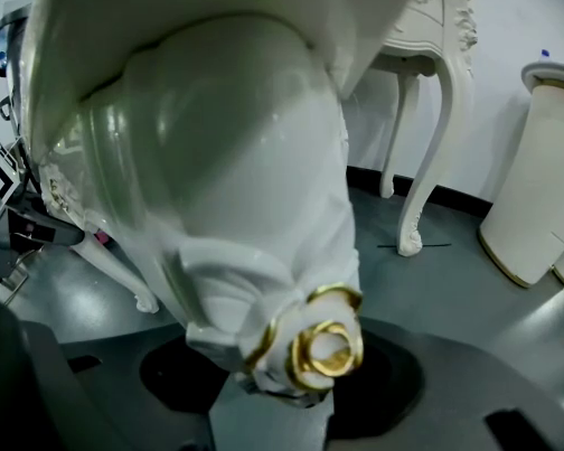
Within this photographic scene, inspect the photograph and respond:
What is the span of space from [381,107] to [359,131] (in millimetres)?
103

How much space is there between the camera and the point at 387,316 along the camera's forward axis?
1.075 feet

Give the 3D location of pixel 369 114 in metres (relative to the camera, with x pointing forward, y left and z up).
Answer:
(0.457, -0.282, 0.356)

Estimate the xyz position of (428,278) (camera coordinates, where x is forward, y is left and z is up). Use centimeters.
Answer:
(38.9, -42.3, -14.7)

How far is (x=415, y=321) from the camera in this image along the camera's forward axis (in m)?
0.304

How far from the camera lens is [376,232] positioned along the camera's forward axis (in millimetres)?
541

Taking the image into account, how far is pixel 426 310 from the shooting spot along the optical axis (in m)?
0.319

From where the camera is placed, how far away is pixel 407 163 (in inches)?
19.38

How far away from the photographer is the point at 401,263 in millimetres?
442

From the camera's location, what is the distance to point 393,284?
0.392 metres

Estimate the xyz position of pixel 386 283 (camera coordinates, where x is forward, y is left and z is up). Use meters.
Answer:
(0.398, -0.280, -0.153)

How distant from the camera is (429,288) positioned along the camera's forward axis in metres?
0.365

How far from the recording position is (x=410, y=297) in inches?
13.98
